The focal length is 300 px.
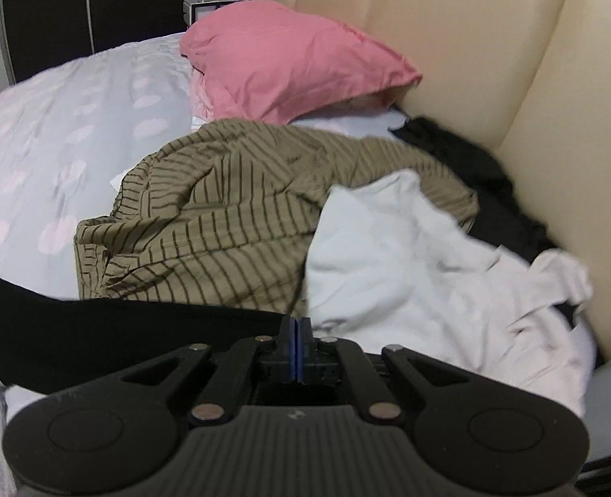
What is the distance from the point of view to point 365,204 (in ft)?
0.927

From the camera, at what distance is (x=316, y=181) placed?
0.315m

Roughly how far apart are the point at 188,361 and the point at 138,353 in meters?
0.171

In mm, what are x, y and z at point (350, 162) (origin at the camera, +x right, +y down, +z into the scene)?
(62, -120, 403)

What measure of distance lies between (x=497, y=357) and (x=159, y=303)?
0.917ft

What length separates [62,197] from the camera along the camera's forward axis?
37.3 centimetres

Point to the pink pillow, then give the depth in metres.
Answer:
(286,70), 0.500 metres

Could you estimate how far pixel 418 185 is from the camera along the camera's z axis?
0.438m

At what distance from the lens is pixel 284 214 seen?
27.1cm

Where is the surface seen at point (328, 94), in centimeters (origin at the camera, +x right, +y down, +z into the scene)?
(4.7, -30.8, 54.6)

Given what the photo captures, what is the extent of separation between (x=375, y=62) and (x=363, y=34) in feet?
0.292

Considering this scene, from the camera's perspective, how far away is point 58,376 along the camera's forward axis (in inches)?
8.14

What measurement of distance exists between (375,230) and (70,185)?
49.0 centimetres

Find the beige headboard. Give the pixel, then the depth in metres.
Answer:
(483, 61), 0.408 metres

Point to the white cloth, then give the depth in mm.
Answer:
(403, 255), 242 mm

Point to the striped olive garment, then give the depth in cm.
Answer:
[222, 223], 24.7 cm

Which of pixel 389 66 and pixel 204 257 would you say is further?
pixel 389 66

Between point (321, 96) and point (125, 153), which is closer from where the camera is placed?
point (125, 153)

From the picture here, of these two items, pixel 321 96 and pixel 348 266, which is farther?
pixel 321 96

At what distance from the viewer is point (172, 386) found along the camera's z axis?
62 mm

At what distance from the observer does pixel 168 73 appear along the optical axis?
715 millimetres
